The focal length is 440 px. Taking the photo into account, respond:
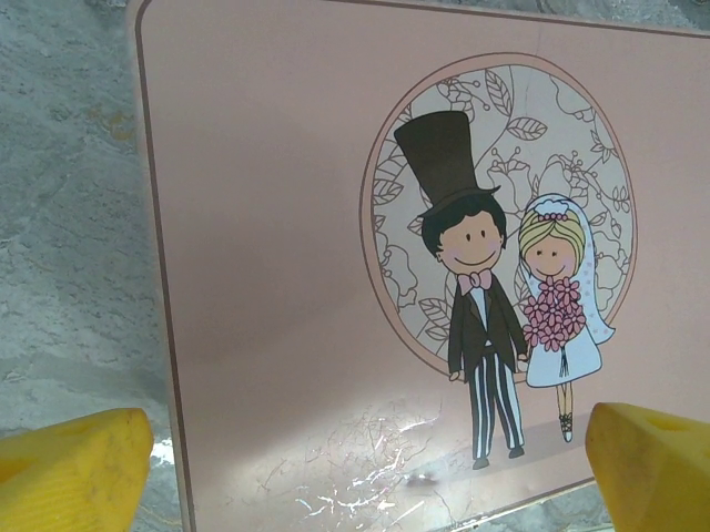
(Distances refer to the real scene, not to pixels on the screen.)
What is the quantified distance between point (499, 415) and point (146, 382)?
0.489ft

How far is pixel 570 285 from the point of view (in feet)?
0.532

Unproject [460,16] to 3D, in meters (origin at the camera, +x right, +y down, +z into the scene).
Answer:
(0.034, -0.085, 0.146)

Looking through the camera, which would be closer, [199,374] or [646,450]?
[646,450]

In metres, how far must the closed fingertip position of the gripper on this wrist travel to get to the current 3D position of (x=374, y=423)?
0.046

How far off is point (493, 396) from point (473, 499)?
0.117ft

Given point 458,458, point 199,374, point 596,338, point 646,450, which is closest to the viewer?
point 646,450

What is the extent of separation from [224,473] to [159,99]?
105 millimetres

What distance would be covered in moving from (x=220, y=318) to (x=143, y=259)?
0.304 feet

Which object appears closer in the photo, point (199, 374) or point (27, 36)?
point (199, 374)

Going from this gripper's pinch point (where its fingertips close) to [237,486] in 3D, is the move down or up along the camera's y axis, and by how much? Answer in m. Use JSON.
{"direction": "down", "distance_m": 0.027}

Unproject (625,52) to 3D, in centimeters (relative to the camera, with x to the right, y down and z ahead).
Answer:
(10.5, -8.5, 17.1)

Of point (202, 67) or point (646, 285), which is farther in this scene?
point (646, 285)

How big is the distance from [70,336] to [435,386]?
153 mm

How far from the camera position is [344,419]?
0.133 meters

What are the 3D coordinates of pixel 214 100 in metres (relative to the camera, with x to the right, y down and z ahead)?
(-0.041, -0.047, 0.121)

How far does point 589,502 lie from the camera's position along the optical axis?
273 millimetres

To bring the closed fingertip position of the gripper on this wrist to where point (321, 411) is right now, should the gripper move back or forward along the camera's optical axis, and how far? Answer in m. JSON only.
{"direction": "forward", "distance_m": 0.038}

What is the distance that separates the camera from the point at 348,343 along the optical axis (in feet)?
0.438

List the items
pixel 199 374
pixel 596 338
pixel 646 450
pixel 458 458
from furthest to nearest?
pixel 596 338, pixel 458 458, pixel 199 374, pixel 646 450

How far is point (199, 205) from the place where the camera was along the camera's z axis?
4.71 inches

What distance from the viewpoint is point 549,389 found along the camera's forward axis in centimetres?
15.9

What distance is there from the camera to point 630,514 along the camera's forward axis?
3.11 inches

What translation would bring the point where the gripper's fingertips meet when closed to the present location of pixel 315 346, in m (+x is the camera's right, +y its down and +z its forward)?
(-0.015, -0.011, 0.037)

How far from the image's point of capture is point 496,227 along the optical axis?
15.1 centimetres

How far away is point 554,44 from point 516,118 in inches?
1.33

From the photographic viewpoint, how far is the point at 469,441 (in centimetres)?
14.8
